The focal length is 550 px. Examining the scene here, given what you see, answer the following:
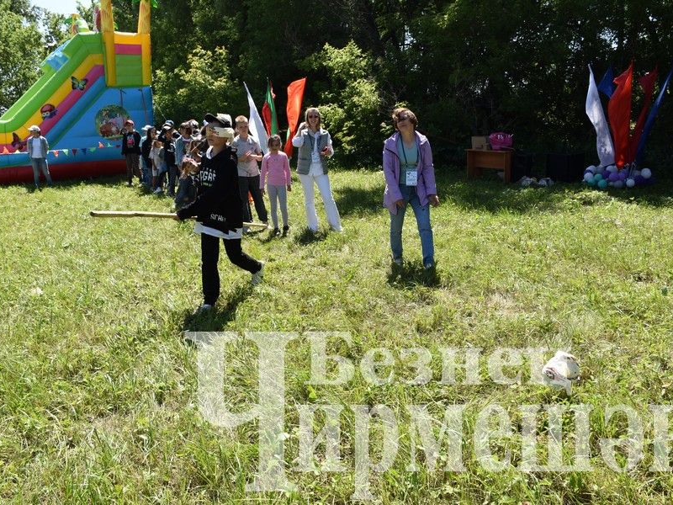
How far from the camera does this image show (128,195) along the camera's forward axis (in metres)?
12.9

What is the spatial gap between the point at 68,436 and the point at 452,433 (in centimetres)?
230

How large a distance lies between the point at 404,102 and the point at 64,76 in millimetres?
9868

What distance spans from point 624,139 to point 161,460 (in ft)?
39.2

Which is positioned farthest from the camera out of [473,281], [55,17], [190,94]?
[55,17]

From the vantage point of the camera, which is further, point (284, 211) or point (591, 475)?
point (284, 211)

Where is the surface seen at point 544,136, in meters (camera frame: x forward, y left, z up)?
(15.46, -5.81, 3.23)

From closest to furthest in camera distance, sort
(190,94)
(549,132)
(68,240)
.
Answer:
(68,240), (549,132), (190,94)

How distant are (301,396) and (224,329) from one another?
1.34 metres

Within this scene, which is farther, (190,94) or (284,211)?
(190,94)

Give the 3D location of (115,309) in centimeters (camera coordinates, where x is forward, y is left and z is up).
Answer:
(533, 215, -55)

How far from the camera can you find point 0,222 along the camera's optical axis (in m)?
9.74

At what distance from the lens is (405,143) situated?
606 cm

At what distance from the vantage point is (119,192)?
44.5 ft

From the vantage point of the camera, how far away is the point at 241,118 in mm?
8124

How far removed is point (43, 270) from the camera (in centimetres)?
666

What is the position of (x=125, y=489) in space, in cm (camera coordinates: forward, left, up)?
(281, 108, -122)

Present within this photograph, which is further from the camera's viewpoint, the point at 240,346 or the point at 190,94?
the point at 190,94

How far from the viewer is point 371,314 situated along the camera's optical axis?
5032 mm

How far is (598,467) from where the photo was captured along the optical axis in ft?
9.53

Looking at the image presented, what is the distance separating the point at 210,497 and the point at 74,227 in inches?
297

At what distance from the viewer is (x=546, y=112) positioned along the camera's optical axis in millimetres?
16013

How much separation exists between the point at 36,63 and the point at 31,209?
24.8 m
